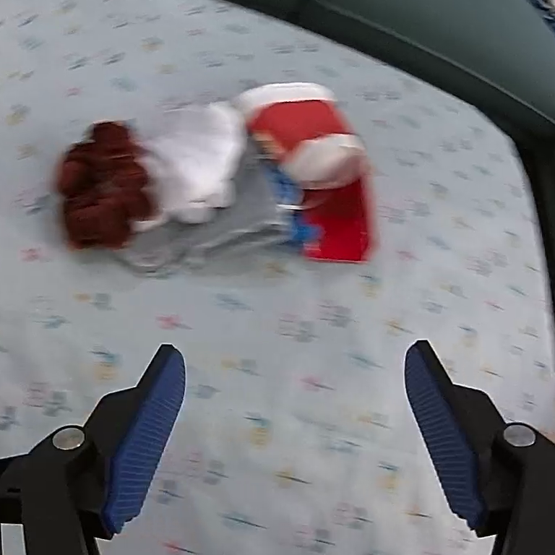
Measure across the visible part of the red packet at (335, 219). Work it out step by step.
Real span: about 5.3 cm
Opposite edges: (333, 190), (340, 262)
Apparent span = sqrt((340 - 333)^2 + (262 - 190)^2) = 72 px
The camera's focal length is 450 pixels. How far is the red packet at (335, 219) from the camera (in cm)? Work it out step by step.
Distance = focal length * real span / apparent span = 450 * 5.3 / 72 = 33.1 cm
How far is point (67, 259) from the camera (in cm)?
24.9
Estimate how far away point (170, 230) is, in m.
0.282
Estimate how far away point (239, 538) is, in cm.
21.1
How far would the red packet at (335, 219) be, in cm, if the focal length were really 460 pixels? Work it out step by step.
Distance = focal length * real span / apparent span = 460 * 5.3 / 72 = 33.9 cm
